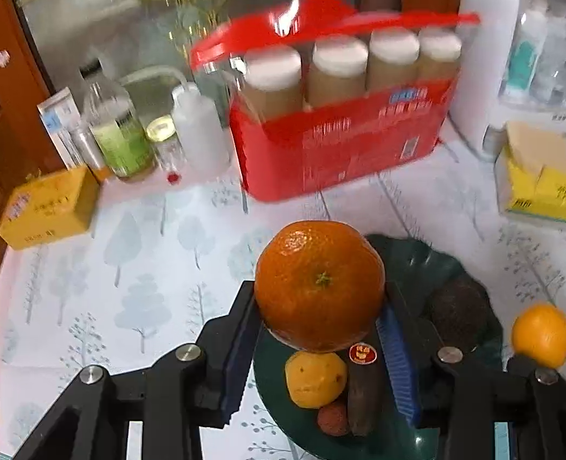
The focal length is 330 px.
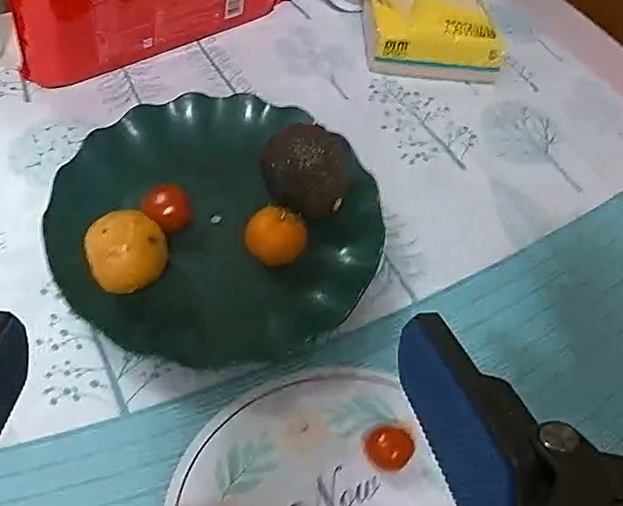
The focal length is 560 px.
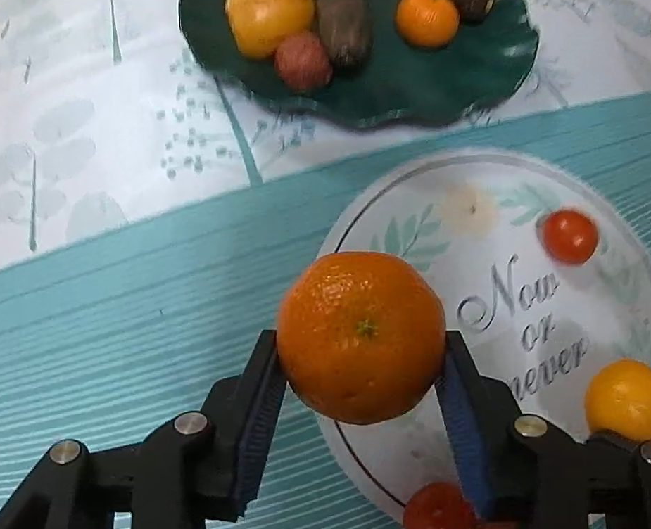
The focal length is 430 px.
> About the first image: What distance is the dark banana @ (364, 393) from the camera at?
246 mm
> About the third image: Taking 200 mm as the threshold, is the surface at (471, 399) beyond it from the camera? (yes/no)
no
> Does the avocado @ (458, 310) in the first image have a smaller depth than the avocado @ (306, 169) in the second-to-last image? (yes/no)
yes
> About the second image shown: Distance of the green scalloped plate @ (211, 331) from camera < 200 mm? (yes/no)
no
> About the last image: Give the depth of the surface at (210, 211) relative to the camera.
205 mm
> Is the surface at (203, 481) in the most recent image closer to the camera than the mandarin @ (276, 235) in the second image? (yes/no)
yes
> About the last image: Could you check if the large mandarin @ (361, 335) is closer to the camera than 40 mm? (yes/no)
no
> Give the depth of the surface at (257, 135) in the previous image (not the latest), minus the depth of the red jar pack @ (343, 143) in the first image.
87 mm
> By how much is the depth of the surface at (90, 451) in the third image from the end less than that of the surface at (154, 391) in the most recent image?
122 mm
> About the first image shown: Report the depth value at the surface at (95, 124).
401 mm
